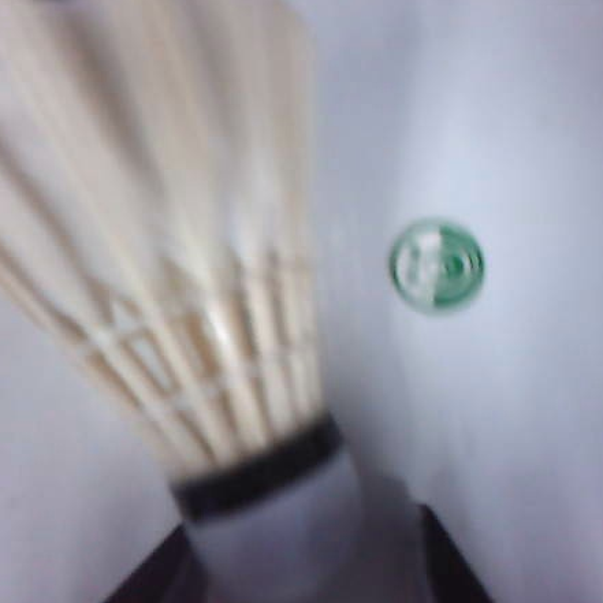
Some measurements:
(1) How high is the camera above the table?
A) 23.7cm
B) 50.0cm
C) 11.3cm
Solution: C
